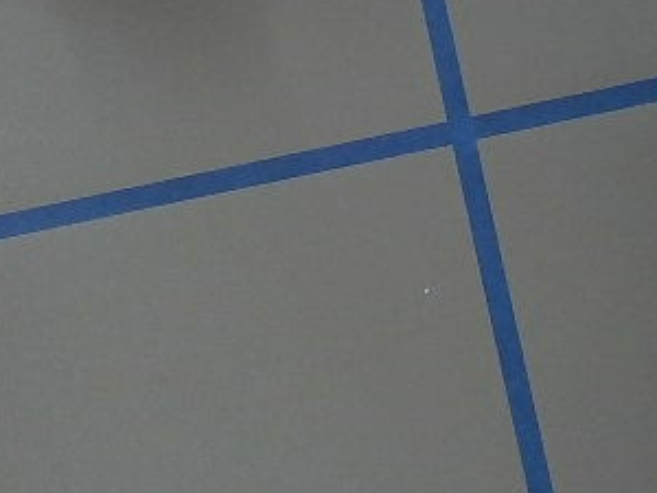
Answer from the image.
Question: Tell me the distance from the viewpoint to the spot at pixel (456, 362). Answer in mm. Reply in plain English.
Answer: I'd say 419 mm.

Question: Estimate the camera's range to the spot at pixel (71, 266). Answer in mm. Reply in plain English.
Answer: Roughly 430 mm.

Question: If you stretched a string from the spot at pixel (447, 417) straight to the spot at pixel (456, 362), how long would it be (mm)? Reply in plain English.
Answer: I'd say 22 mm.

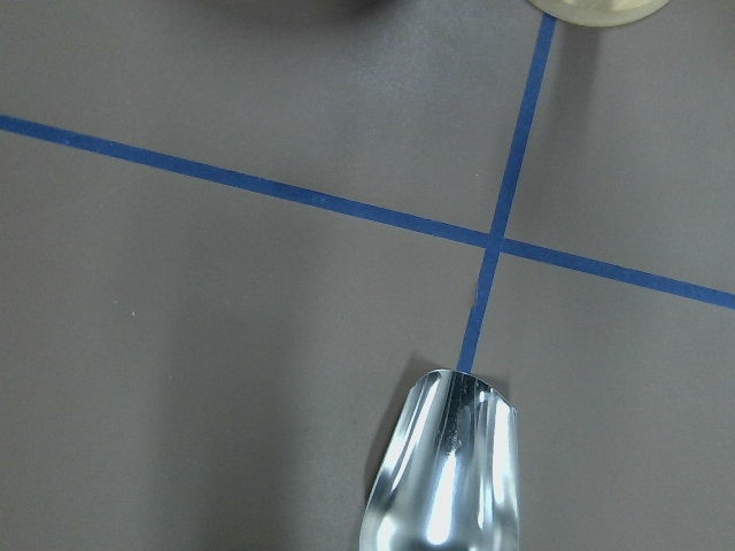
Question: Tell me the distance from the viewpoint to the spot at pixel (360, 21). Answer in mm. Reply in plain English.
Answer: I'd say 352 mm.

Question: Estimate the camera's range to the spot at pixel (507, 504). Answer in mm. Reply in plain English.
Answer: Roughly 332 mm.

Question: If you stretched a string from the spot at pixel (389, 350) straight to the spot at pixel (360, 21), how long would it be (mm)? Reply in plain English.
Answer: I'd say 220 mm.

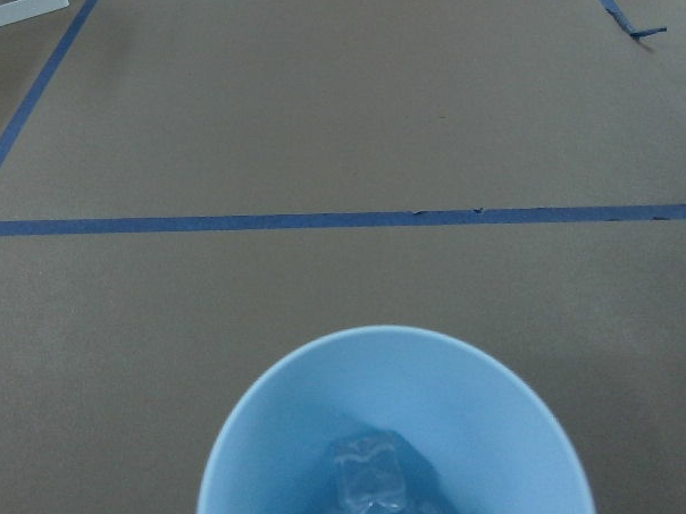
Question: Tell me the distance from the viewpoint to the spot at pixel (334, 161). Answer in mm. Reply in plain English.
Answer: I'd say 294 mm.

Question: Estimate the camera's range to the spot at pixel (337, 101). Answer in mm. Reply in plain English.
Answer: Roughly 329 mm.

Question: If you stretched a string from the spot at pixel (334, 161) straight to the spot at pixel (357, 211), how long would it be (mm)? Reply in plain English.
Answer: I'd say 40 mm.

